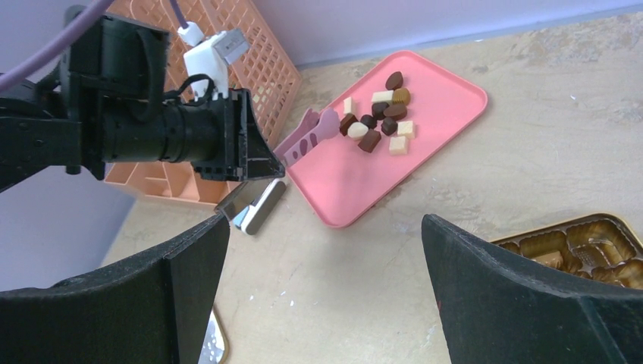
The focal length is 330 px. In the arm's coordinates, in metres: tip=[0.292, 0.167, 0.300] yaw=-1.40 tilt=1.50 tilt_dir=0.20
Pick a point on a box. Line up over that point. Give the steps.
Box: at (584, 238)
Going straight down, the gripper lands at: (436, 333)
Offset right in the picture ≈ 0.162 m
Offset up in the picture ≈ 0.066 m
Picture right, in the arm's axes = (cos(yaw), sin(yaw)) = (cos(-1.40), sin(-1.40)) = (0.170, -0.985)
Picture up, in the arm's axes = (-sin(yaw), cos(yaw)) = (0.985, 0.170)
Move = offset right × picture right + offset up × picture up = 0.162 × (0.170, -0.985) + 0.066 × (0.985, 0.170) = (0.093, -0.148) m
New position = tip + move = (0.292, 0.167) + (0.093, -0.148) = (0.385, 0.019) m
Length of the move = √(0.093² + (-0.148)²) = 0.175 m
Lined up already (within 0.02 m)? 0.175 ≥ 0.02, so no
